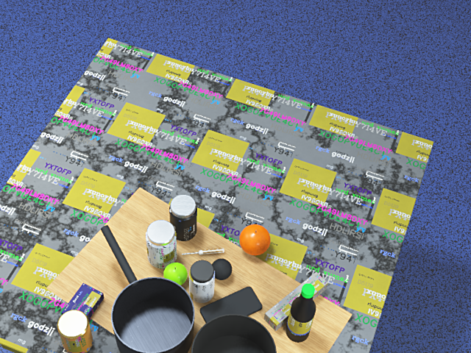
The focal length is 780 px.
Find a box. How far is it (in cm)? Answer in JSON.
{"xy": [283, 306], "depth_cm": 198.4}
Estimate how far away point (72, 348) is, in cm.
188.0
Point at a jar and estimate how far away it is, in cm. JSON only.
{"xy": [161, 243], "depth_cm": 196.9}
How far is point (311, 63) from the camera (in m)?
3.572
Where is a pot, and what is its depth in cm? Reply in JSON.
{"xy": [150, 311], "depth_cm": 199.5}
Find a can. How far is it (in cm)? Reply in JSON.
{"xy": [75, 332], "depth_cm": 184.0}
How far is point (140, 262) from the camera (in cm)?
208.2
